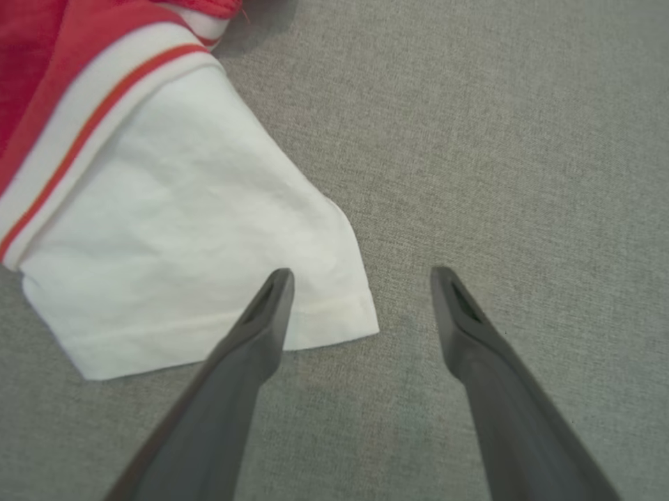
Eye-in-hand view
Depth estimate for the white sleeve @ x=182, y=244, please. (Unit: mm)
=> Depth: 123 millimetres.
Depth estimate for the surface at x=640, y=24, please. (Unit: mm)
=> Depth: 220 millimetres.
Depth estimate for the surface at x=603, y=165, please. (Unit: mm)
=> Depth: 176 millimetres.
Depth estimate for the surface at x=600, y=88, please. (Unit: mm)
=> Depth: 192 millimetres.
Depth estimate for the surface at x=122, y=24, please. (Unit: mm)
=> Depth: 102 millimetres.
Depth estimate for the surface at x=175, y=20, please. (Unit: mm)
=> Depth: 110 millimetres.
